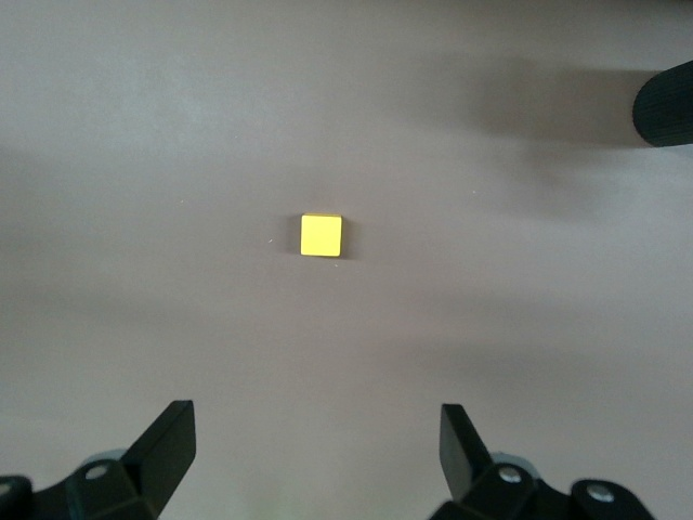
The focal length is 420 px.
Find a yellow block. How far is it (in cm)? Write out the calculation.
Location: (321, 230)
Endpoints: (321, 215), (321, 255)
Span in pixels = 255 − 215 = 40 px
True span ≈ 5.0 cm
Distance from the camera = focal length × true span / span in pixels = 420 × 5.0 / 40 = 52.5 cm
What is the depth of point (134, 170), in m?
0.562
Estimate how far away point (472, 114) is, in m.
0.547
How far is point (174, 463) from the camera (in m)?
0.134
